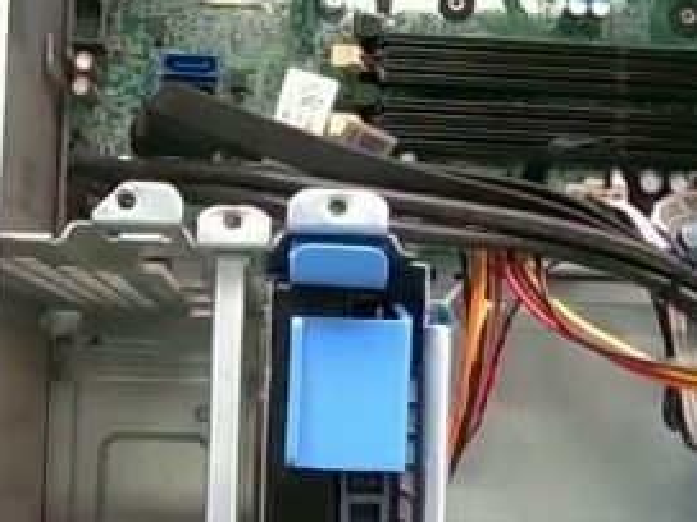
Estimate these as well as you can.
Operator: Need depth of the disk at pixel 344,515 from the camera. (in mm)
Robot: It's about 174 millimetres away.
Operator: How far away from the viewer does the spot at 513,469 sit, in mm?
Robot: Depth: 330 millimetres.
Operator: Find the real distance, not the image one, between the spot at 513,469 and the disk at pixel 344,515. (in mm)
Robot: About 168 millimetres.
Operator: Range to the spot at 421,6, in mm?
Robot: The camera is 330 millimetres from the spot at 421,6.
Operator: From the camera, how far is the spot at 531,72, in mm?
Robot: I'd say 323 millimetres.
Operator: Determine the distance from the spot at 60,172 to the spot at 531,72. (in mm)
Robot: It's about 147 millimetres.
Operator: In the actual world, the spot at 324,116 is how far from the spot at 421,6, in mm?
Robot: 94 millimetres or so.
